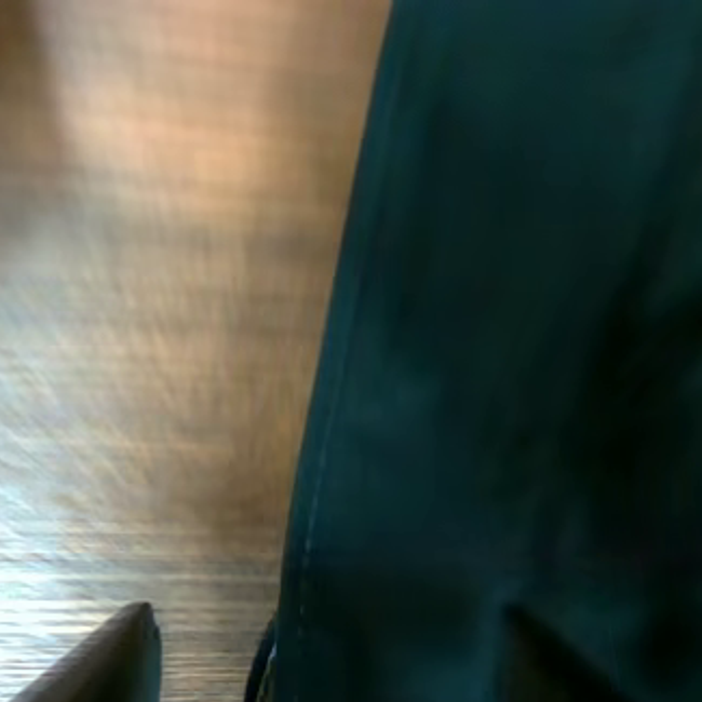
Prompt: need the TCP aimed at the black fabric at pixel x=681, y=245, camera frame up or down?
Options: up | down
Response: up

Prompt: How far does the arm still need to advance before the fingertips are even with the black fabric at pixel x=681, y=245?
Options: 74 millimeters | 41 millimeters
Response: 41 millimeters

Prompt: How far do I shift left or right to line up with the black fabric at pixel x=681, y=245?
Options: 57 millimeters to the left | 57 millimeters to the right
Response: 57 millimeters to the right

